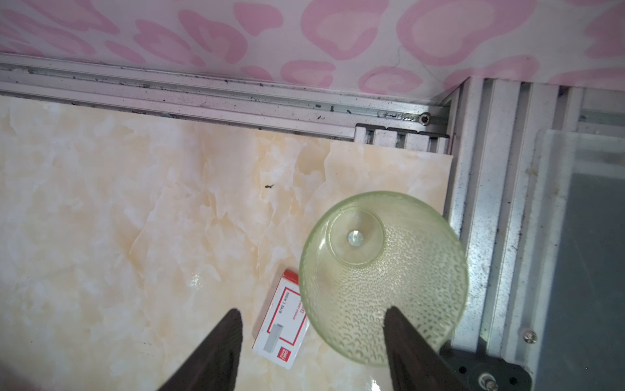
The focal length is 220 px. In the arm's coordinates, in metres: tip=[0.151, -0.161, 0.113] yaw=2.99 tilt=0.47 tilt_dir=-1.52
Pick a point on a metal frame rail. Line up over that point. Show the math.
Metal frame rail: at (490, 237)
Spot straight below the gripper: (313, 307)
Offset right in the picture ≈ 0.145 m
Offset up in the picture ≈ 0.019 m
Picture right, in the arm's axes = (cos(yaw), sin(yaw)) = (cos(2.99), sin(2.99)) = (-0.989, 0.151)
Picture up, in the arm's axes = (-sin(yaw), cos(yaw)) = (-0.151, -0.989)
Move = offset right × picture right + offset up × picture up = 0.145 × (-0.989, 0.151) + 0.019 × (-0.151, -0.989) = (-0.146, 0.003) m
New position = tip + move = (0.151, -0.161) + (-0.146, 0.003) = (0.005, -0.158) m
Length of the move = √((-0.146)² + 0.003²) = 0.146 m
Lined up before the move (within 0.02 m)? 0.146 ≥ 0.02, so no
